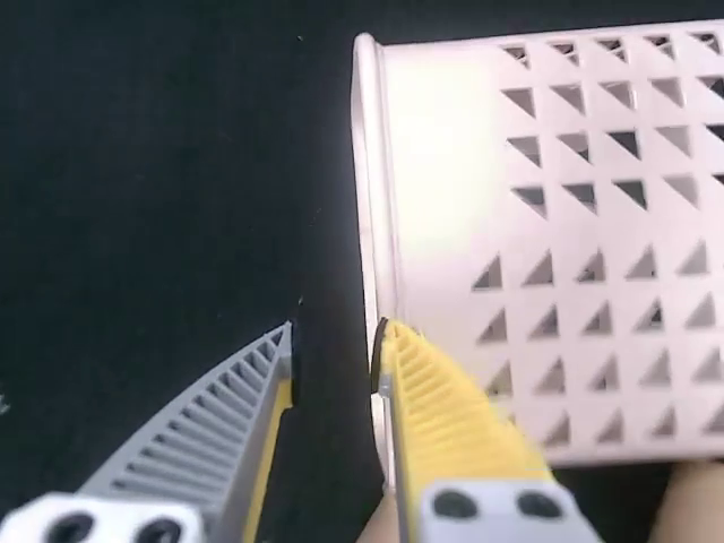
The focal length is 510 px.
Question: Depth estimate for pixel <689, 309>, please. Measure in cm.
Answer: 15.0

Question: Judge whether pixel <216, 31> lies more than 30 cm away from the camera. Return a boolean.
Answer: false

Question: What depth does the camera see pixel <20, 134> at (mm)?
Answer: 228

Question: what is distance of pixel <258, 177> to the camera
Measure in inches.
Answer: 8.8

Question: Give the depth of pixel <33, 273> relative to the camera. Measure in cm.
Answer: 22.0

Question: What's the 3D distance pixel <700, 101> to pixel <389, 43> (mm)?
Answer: 128

